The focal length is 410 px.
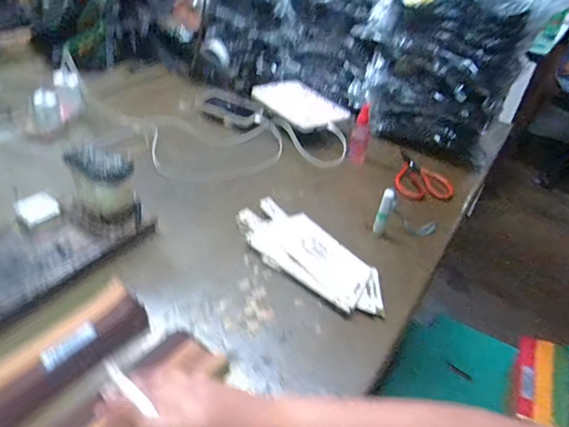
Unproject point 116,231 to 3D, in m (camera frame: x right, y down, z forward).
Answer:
(-0.248, 0.026, 0.608)

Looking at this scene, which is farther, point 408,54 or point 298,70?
point 298,70

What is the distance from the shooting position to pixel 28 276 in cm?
52.9

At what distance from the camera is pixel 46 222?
23.75 inches

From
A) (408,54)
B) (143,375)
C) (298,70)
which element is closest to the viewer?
(143,375)

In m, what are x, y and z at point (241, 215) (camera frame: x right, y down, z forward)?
(-0.070, 0.003, 0.672)

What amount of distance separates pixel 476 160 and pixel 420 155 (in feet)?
0.423

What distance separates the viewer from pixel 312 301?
565 millimetres

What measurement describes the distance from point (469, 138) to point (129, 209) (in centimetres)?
69.5

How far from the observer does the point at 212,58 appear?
1086mm

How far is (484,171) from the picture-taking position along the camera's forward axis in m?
0.949

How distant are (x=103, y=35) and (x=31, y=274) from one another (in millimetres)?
899

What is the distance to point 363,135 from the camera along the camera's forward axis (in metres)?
0.856

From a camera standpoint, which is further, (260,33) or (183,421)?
(260,33)

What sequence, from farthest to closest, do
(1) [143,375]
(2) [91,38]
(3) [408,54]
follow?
(2) [91,38]
(3) [408,54]
(1) [143,375]

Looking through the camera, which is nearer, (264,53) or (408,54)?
(408,54)

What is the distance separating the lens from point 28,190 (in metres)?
0.704

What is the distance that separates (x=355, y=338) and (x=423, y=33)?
0.582m

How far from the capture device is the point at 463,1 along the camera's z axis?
713 millimetres

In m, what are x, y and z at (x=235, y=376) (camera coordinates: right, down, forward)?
(-0.056, 0.190, 0.477)

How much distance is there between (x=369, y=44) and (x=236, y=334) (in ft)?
2.240

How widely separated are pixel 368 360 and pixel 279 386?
12.2 centimetres

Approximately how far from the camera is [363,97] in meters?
0.959
